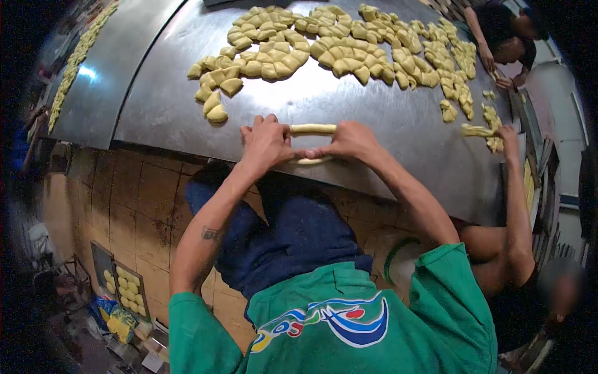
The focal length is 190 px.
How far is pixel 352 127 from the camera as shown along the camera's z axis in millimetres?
336

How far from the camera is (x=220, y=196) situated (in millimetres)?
277

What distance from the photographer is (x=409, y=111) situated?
40.5cm

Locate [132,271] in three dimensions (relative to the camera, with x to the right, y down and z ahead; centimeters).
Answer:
(-144.6, 65.8, 103.8)

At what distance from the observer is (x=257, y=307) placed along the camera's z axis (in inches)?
15.29

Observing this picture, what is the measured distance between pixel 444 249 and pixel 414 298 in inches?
3.55

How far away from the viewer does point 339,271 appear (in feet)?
1.272

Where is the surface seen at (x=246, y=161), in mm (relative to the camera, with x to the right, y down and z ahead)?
(-89, -52, 296)

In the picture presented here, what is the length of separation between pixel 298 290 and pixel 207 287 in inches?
47.96

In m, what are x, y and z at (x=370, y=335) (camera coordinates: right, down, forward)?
(0.092, 0.191, 0.195)

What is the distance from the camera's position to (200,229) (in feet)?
0.848

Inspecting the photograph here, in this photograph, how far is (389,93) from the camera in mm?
400

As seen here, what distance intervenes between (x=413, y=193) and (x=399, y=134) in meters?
0.185

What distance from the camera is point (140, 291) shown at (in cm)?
106.9

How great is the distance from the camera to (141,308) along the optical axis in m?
1.072
